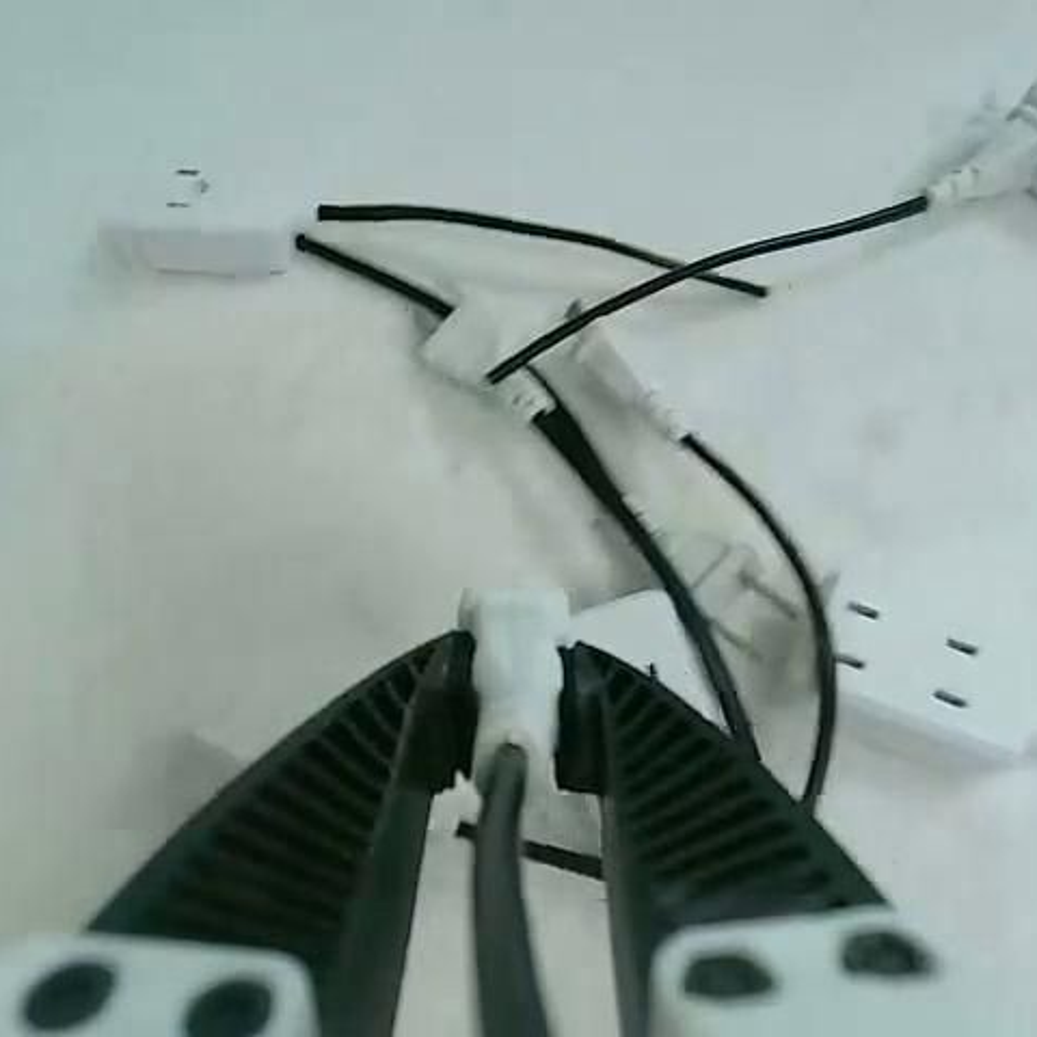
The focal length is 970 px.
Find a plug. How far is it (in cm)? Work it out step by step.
Position in the image: (193, 221)
Opposite edges: (120, 214), (286, 225)
Size in pixels = sqrt((286 - 120)^2 + (225 - 214)^2) = 166 px
True size: about 4.4 cm
Distance = focal length * true size / size in pixels = 970 * 4.4 / 166 = 25.7 cm
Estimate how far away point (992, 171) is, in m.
0.252
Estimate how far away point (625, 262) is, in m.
0.271
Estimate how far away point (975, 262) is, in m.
0.268
